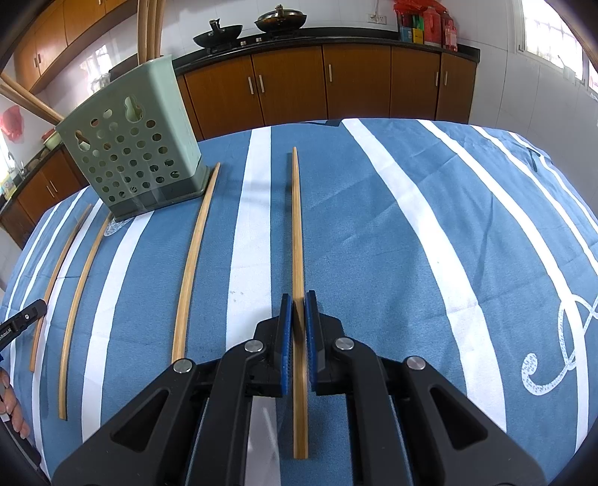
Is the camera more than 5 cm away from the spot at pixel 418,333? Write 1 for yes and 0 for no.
1
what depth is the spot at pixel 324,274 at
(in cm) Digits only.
13.8
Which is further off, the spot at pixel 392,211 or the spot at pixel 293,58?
spot at pixel 293,58
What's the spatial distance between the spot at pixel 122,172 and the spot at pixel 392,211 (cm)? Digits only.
24.5
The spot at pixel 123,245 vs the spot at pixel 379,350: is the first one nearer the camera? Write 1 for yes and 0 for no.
0
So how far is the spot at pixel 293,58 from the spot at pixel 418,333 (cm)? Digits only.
128.0
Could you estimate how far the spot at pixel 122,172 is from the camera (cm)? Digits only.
16.7
